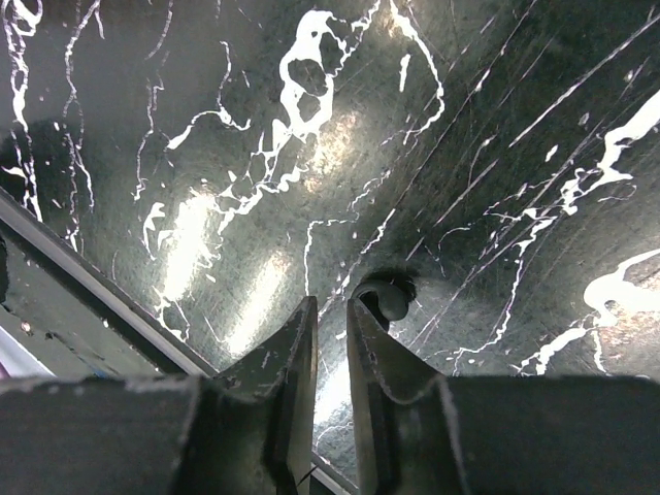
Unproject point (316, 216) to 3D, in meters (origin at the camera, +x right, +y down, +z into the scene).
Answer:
(-0.007, -0.015, 0.168)

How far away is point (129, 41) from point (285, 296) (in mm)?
132

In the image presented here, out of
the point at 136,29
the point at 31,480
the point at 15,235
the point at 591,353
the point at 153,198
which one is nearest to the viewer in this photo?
the point at 31,480

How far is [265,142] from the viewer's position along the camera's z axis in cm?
16.4

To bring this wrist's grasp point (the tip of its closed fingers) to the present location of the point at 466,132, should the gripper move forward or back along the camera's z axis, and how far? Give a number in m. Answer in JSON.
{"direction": "back", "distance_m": 0.021}

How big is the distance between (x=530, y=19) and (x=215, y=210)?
0.145 metres

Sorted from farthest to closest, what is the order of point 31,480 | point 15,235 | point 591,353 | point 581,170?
point 15,235 → point 591,353 → point 581,170 → point 31,480

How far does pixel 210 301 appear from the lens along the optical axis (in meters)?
0.222

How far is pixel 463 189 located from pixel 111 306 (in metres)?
0.251

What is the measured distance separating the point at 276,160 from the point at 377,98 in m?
0.050

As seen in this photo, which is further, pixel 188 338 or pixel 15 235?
pixel 15 235

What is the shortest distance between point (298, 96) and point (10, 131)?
0.676 ft

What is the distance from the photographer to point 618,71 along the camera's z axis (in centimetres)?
10.6

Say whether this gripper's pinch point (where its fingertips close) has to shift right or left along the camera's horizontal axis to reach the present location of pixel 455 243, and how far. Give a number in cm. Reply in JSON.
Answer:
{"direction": "right", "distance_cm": 4.5}

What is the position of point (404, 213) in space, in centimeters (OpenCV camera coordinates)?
(2.6, -1.4, 15.0)

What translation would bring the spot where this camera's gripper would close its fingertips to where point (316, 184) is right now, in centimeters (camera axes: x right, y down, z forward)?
(-0.5, -4.6, 1.2)

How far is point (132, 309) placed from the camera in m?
0.265

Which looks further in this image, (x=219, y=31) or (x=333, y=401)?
(x=333, y=401)

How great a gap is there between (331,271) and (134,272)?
0.138 m

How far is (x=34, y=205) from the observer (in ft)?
0.871

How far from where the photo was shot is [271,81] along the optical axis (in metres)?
0.152

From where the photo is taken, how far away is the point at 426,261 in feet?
0.503

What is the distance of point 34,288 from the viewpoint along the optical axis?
31.0 cm

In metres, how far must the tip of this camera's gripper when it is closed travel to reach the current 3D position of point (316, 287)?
0.035

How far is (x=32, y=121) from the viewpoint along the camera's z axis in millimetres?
229

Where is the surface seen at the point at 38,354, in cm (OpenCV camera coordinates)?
(-26.1, 9.0, 35.3)

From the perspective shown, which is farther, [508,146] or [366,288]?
[366,288]
